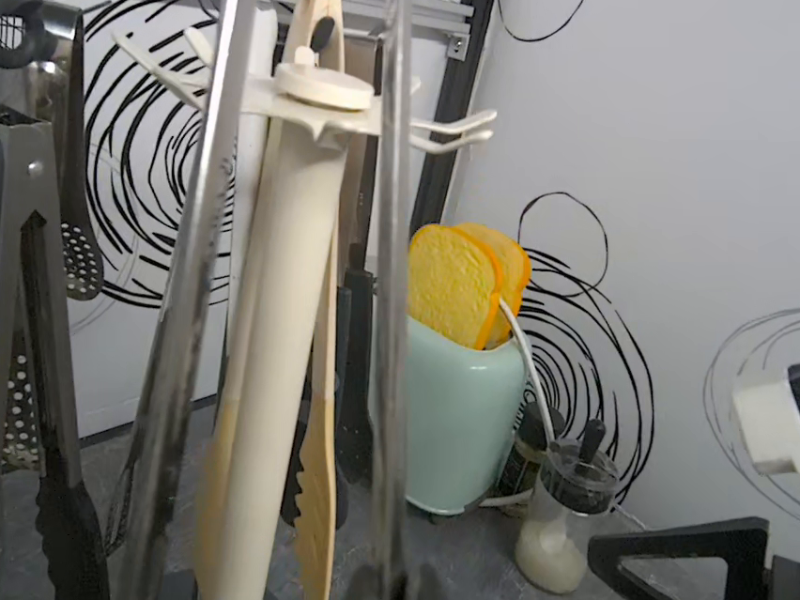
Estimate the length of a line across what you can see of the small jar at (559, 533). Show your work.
True size ≈ 12.1 cm
Opposite edges: (540, 587), (587, 458)
Apparent size = sqrt((587 - 540)^2 + (587 - 458)^2) = 137 px
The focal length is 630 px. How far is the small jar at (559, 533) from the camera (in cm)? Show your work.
Distance from the camera = focal length * true size / apparent size = 630 * 12.1 / 137 = 55.6 cm
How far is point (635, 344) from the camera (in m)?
0.69
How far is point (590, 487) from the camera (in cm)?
52.3
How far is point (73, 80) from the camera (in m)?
0.25
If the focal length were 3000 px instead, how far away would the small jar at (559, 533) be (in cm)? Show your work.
Distance from the camera = focal length * true size / apparent size = 3000 * 12.1 / 137 = 265.0 cm
